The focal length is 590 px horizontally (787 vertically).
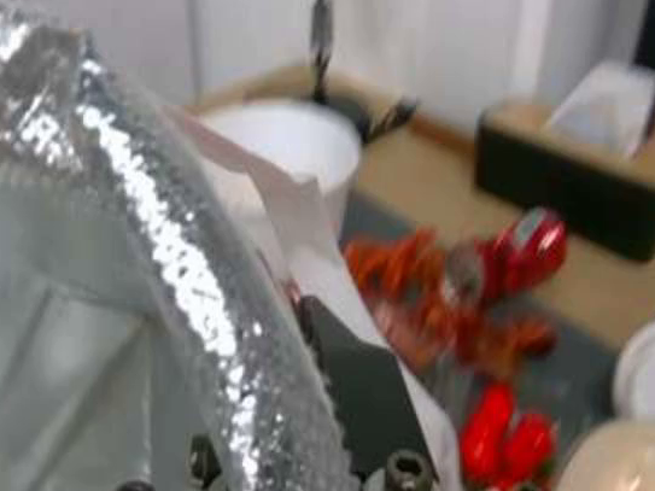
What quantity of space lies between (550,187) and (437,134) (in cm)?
21.9

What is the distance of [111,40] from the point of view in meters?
1.245

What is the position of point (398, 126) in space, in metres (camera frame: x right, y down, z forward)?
(0.105, -0.136, 0.943)

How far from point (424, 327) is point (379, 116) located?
454 millimetres

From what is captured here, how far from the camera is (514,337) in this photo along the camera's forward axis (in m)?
0.559

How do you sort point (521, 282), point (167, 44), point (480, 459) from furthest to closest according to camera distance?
point (167, 44)
point (521, 282)
point (480, 459)

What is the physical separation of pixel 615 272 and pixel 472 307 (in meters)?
0.206

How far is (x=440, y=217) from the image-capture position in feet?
2.523

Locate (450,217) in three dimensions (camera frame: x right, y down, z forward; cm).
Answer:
(15.0, -2.4, 77.0)

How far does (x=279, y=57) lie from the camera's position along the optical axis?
1.249 meters

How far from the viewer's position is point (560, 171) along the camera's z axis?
28.83 inches

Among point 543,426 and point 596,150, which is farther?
point 596,150

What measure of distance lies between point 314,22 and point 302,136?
0.660ft

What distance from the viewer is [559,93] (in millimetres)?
866

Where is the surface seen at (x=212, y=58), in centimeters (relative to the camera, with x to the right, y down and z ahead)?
(-28.2, -33.8, 142.2)

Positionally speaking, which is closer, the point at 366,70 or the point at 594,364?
the point at 594,364

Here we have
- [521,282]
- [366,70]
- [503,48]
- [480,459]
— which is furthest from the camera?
[366,70]

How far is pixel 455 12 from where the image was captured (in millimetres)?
874

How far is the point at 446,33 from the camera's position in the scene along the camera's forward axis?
0.880m

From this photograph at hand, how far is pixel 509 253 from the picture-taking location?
0.636m

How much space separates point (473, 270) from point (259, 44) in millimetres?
809

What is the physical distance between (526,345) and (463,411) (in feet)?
0.332

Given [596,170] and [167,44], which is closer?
[596,170]
